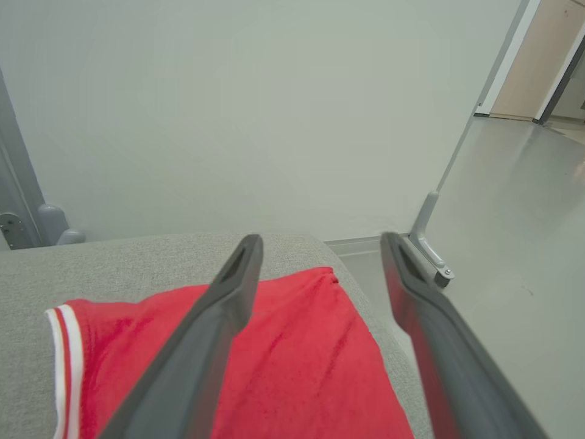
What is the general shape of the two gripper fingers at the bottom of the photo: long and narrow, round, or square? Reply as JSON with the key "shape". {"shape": "long and narrow"}
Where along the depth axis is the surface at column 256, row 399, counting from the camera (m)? approximately 0.199 m
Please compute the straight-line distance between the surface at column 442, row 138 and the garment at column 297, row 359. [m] approximately 0.807 m
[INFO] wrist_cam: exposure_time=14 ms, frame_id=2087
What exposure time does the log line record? The log line records an exposure time of 14 ms.
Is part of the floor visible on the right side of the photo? Yes, it is.
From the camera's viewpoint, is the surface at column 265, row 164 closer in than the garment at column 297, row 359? no
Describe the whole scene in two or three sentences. A piece of fabric lies on a grey, speckled surface, seen between two dark gripper fingers. Behind the surface is a plain pale panel, and a smooth, light floor stretches away on the right. A doorway or tan panel can be seen in the far upper right corner.
